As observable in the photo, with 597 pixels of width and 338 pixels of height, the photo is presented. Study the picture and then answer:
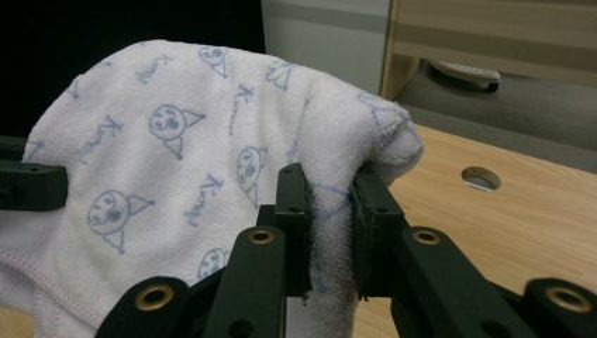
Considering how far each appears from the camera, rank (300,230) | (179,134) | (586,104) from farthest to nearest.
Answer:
(586,104) > (179,134) > (300,230)

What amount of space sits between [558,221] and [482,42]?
110.2 centimetres

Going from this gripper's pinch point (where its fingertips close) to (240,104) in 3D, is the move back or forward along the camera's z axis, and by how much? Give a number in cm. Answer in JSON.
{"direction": "forward", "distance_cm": 4.1}

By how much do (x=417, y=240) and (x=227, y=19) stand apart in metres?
1.521

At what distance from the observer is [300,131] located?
11.4cm

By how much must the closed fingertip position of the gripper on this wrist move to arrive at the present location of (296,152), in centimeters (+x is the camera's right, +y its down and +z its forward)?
(-0.9, -1.3, 0.6)

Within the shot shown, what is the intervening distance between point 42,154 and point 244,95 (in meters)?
0.103

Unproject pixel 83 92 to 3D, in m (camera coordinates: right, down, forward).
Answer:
(-0.114, -0.041, 0.161)

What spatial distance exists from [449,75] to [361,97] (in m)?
1.920

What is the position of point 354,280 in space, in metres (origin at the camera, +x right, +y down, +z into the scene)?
(0.017, 0.034, 0.092)

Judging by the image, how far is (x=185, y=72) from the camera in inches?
6.57

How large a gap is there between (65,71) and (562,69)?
171.4 cm

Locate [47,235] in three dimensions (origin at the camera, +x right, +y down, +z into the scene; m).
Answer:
(-0.123, 0.033, 0.149)

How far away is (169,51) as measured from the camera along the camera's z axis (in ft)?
0.569

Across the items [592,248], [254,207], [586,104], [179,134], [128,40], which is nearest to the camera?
[254,207]

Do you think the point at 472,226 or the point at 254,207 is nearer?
the point at 254,207

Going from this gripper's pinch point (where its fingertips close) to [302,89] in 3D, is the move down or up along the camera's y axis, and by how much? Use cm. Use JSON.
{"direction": "up", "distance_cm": 4.0}

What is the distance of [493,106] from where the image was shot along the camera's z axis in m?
1.576

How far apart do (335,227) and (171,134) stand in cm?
10.7

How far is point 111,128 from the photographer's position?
15.8 cm

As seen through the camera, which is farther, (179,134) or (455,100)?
(455,100)

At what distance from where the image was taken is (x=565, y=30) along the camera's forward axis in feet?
3.465

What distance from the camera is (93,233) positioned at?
0.142 m

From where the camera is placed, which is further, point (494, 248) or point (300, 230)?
point (494, 248)

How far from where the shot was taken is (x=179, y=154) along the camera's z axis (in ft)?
0.506

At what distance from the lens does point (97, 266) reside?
0.463 feet

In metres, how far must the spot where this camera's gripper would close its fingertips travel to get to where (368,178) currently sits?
0.023
